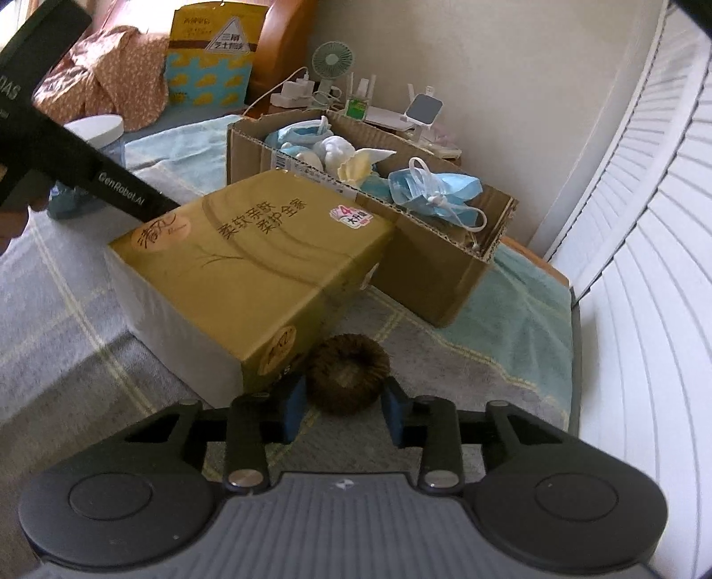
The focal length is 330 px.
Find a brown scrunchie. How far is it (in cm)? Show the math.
Position in the image: (356, 352)
Edge pixels: (339, 334), (356, 412)
Apparent size = √((356 − 339)² + (412 − 334)²) = 80 px
Actual size ≈ 3.8 cm
Depth = focal length × actual size / apparent size = 330 × 3.8 / 80 = 15.7 cm
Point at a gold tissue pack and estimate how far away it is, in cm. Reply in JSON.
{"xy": [248, 267], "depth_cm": 13.4}
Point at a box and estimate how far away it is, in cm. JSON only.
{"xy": [431, 267], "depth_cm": 19.7}
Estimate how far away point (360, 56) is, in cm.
77.5
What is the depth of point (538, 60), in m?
0.544
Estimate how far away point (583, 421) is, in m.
0.197
